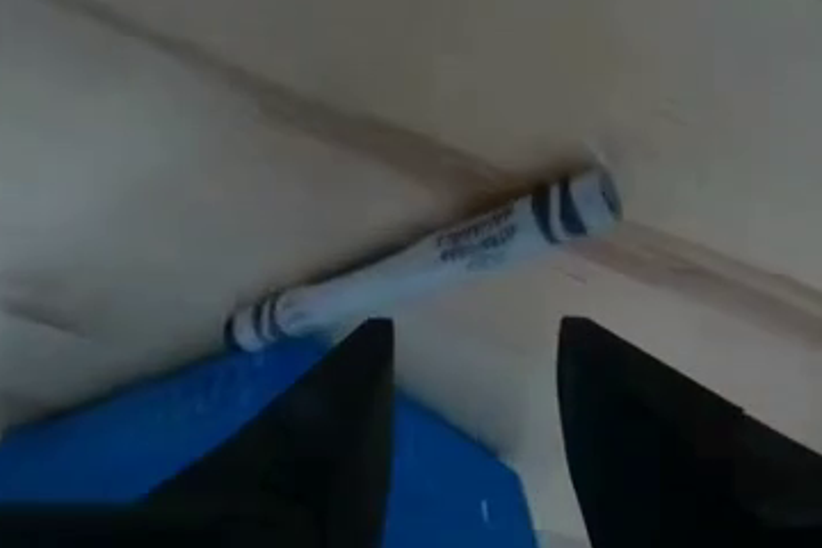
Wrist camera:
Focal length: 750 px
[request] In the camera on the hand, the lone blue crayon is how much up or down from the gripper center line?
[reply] up 0.5cm
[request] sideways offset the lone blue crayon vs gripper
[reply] left 0.8cm
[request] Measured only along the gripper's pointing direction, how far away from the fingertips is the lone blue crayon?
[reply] 1.6cm
